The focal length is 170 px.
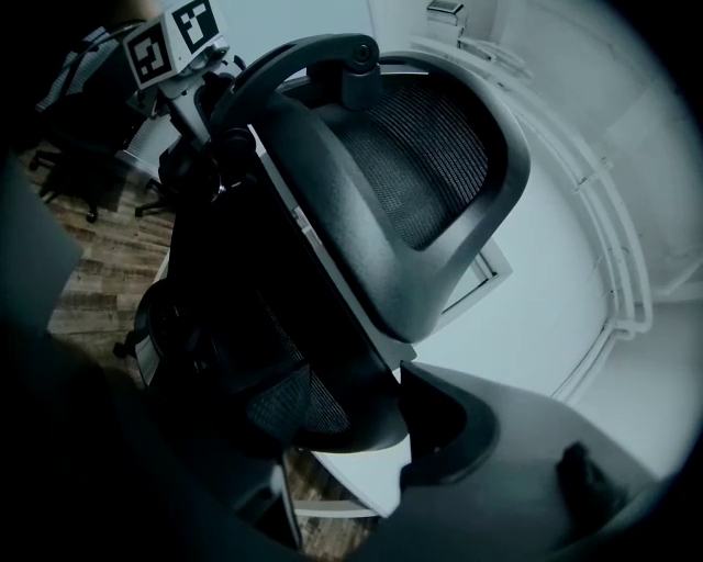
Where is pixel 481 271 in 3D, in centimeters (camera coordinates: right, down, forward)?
(92.6, -6.1, 103.7)

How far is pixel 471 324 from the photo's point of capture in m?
0.846

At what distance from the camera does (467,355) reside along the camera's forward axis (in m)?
0.832

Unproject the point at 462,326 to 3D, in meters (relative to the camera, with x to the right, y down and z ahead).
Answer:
(0.634, 0.273, 0.853)

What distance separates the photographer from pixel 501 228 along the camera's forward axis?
33.99 inches

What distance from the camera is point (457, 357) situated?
2.757 feet

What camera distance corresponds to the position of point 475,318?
84.5 centimetres

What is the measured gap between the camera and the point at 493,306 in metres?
0.831

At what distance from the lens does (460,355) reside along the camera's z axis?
838 millimetres

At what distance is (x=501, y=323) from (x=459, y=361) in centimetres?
35.8

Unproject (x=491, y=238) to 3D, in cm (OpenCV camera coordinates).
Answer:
(88.4, -26.7, 87.8)

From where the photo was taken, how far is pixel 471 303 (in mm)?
897

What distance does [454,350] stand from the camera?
848 millimetres
